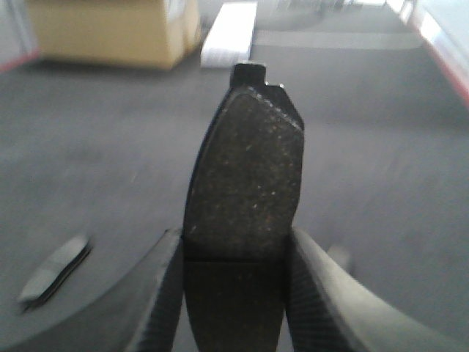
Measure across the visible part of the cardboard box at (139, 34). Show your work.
True size ≈ 51.0 cm
Endpoints: (36, 34), (199, 34)
Size in the image = 199 − 36 = 163 px
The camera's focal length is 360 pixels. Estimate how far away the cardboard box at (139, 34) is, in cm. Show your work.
Distance = focal length × true size / size in the image = 360 × 51.0 / 163 = 112.6 cm
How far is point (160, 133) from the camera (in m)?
0.748
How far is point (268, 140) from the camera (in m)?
0.107
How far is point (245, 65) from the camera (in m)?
0.108
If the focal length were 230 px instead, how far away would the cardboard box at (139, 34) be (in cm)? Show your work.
Distance = focal length × true size / size in the image = 230 × 51.0 / 163 = 72.0 cm
